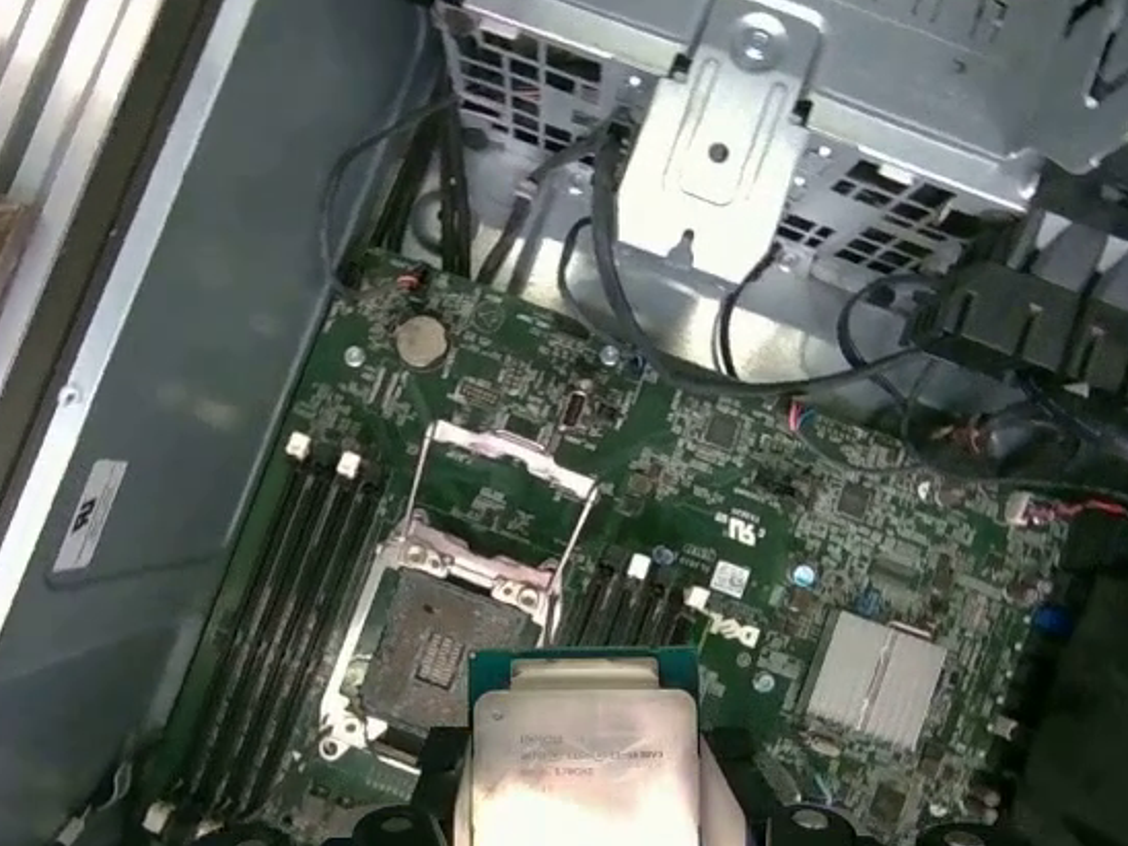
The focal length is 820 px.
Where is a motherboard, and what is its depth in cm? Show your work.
Location: (488, 480)
Edges: (248, 516), (999, 794)
Apparent span = √((999 − 248)² + (794 − 516)²) = 801 px
True span ≈ 31.0 cm
Distance from the camera = focal length × true span ÷ apparent span = 820 × 31.0 ÷ 801 = 31.7 cm
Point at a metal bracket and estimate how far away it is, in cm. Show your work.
Location: (721, 145)
Edges: (687, 239), (768, 10)
Apparent span = √((768 − 687)² + (239 − 10)²) = 243 px
True span ≈ 7.6 cm
Distance from the camera = focal length × true span ÷ apparent span = 820 × 7.6 ÷ 243 = 25.6 cm
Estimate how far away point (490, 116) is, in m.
0.321
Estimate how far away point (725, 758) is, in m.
0.138
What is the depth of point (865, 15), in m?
0.247
